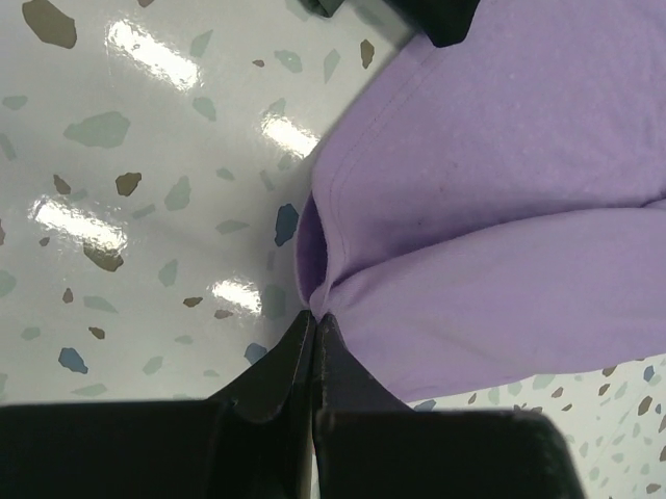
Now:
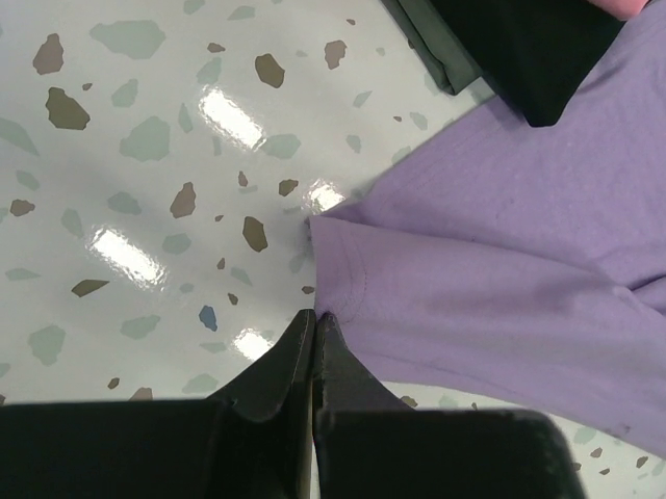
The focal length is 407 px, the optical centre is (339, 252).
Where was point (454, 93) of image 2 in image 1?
[327, 14]
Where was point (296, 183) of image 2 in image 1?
[139, 176]
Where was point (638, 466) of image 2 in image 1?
[600, 394]
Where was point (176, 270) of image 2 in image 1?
[10, 316]
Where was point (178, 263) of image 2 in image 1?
[9, 307]
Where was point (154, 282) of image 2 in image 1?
out of view
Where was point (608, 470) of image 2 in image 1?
[570, 405]
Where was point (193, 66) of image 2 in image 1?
out of view
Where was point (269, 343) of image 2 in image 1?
[160, 371]
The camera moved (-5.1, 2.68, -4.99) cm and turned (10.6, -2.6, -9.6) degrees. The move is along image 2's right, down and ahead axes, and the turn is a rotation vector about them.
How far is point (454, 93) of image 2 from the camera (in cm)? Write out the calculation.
Same point in image 1: (327, 14)
Lens distortion: small
With the camera's turn undone = (327, 14) rotated by (-10.6, 2.6, 9.6) degrees = (376, 108)
Shift in x = 376 - 454 = -78 px
Pixels from centre = 376 - 339 = 37 px
Depth = (focal length * move right - pixels from centre * move ahead) / shift = (407 * (-5.1) - 37 * (-4.99)) / (-78) = (-2075.7 - (-184.63)) / (-78) = -1891.07 / (-78) = 24.2 cm
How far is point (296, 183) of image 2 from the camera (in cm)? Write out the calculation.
Same point in image 1: (139, 176)
Lens distortion: small
With the camera's turn undone = (139, 176) rotated by (-10.6, 2.6, 9.6) degrees = (174, 223)
Shift in x = 174 - 296 = -122 px
Pixels from centre = 174 - 339 = -165 px
Depth = (focal length * move right - pixels from centre * move ahead) / shift = (407 * (-5.1) - (-165) * (-4.99)) / (-122) = (-2075.7 - 823.35) / (-122) = -2899.05 / (-122) = 23.8 cm
